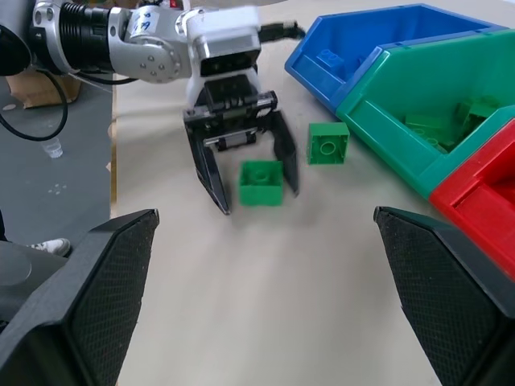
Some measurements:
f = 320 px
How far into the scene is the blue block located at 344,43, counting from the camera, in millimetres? 379 mm
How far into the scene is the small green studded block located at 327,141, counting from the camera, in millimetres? 272 mm
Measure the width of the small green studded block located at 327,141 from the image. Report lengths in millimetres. 34 mm
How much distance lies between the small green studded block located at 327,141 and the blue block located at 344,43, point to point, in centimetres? 17.7 cm
